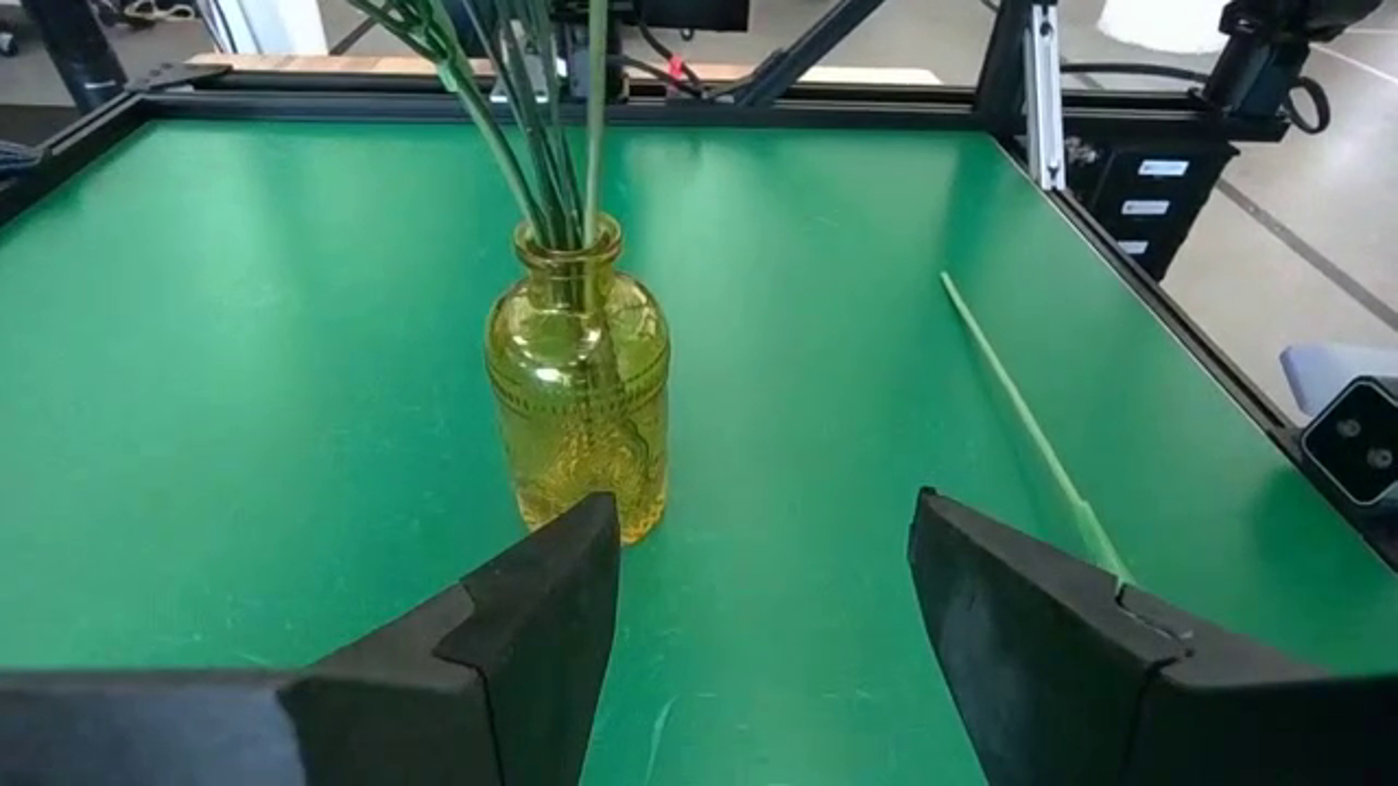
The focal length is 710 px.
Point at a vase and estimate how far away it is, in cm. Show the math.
Location: (575, 335)
Edge pixels: (489, 376), (666, 381)
Size in pixels = √((666 − 489)² + (381 − 376)²) = 177 px
Physical size ≈ 5.9 cm
Distance = focal length × physical size ÷ size in pixels = 710 × 5.9 ÷ 177 = 23.7 cm
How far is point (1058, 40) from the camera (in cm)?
56.8
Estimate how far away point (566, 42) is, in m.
0.57
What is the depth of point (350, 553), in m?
0.28
